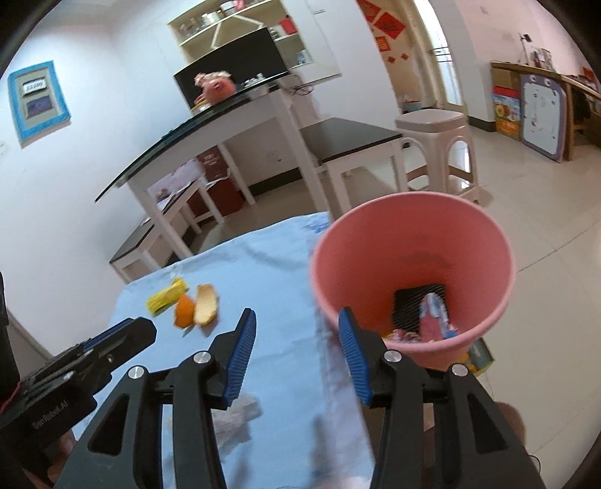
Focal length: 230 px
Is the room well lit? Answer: Yes, the room is bright and evenly lit.
From where this photo was taken, how far away is the pink bin @ (413, 263) in m? Roughly is fine. Answer: 0.34 meters
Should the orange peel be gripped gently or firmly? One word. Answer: Gently
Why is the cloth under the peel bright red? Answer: The cloth isn't red; it is light blue.
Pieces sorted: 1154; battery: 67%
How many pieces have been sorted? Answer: 1154 pieces
The spot at (335, 61) is how far from the camera in m? Roughly is fine. Answer: 1.25 meters
